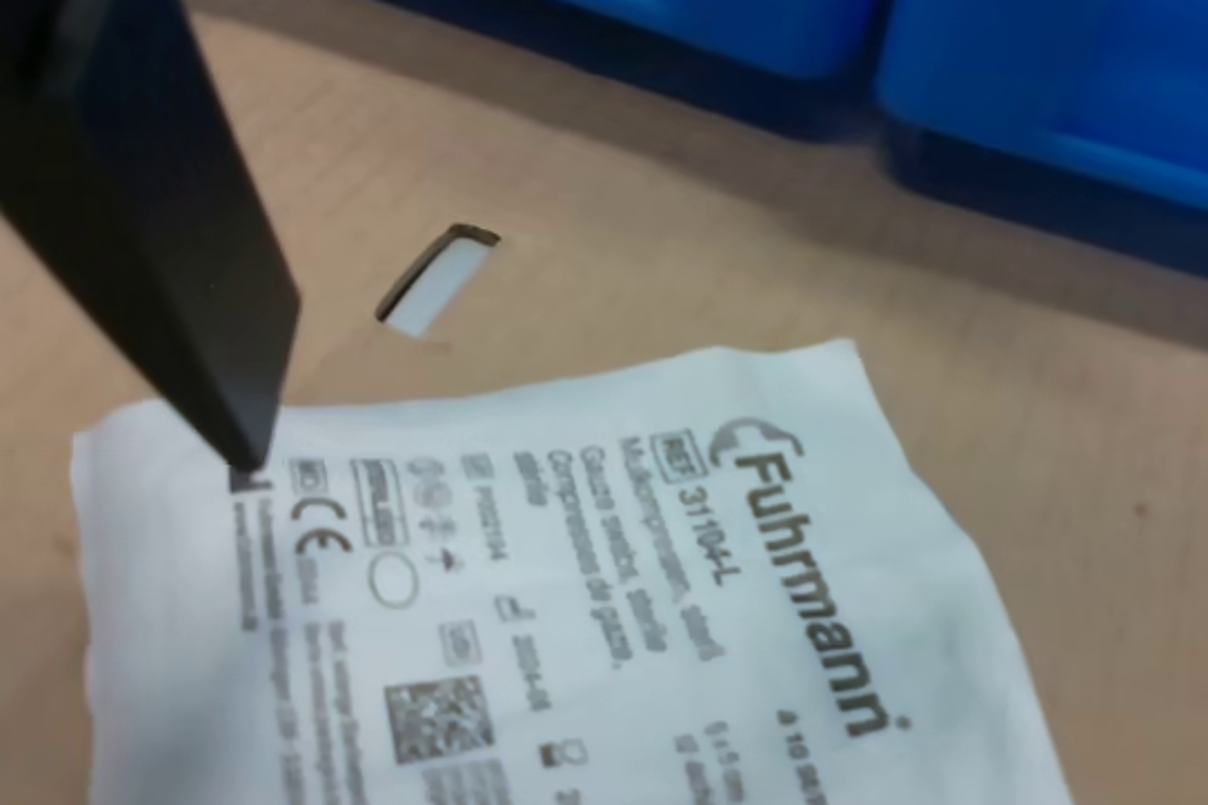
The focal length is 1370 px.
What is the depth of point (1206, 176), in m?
0.217
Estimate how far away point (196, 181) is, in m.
0.100
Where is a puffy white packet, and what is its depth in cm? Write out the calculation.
Location: (601, 686)
Edges: (95, 713), (1021, 656)
Size in pixels = √((1021 - 95)² + (713 - 656)²) = 928 px
Actual size ≈ 8.4 cm
Distance = focal length × actual size / size in pixels = 1370 × 8.4 / 928 = 12.4 cm
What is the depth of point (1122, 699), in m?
0.171
